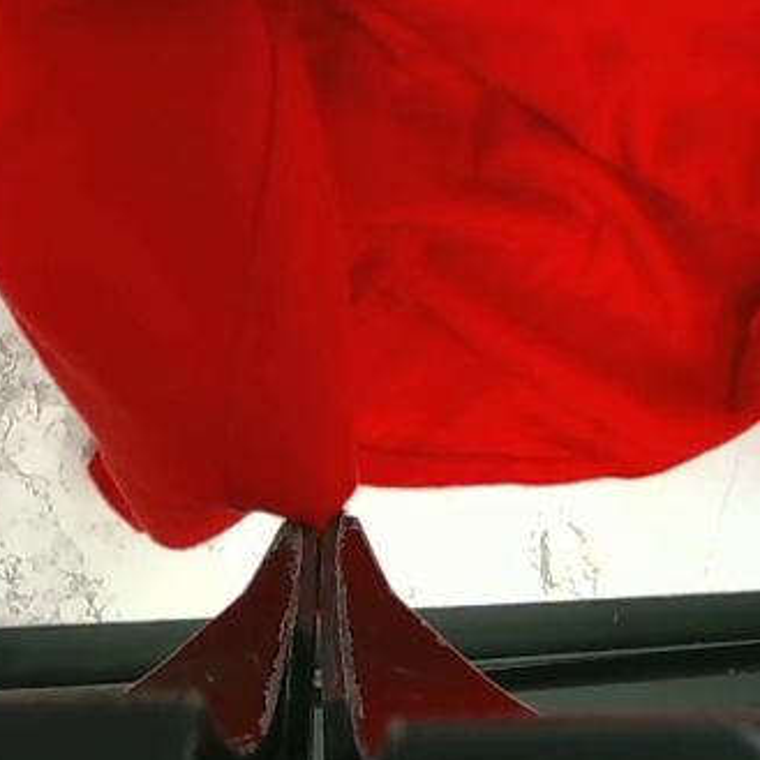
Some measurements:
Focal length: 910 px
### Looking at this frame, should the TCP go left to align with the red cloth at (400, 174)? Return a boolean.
False

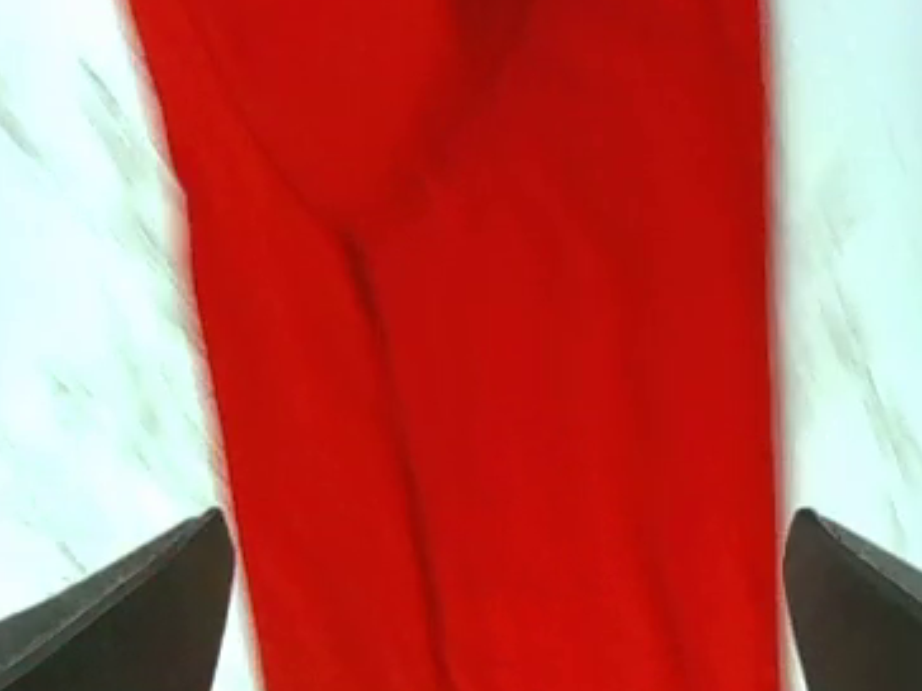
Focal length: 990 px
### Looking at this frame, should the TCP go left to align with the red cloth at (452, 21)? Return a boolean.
True

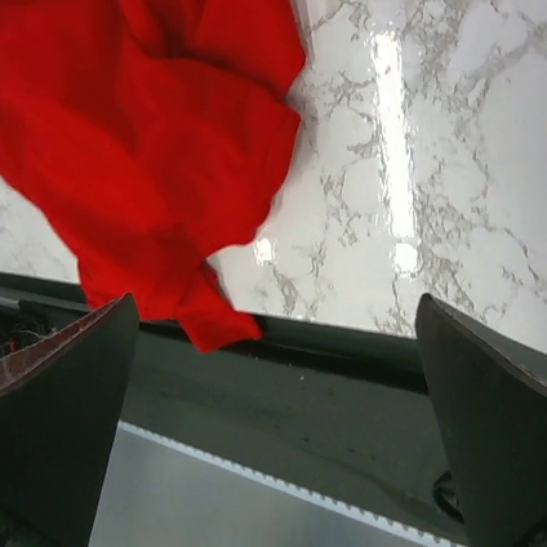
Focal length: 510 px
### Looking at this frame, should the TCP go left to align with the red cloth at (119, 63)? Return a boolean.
True

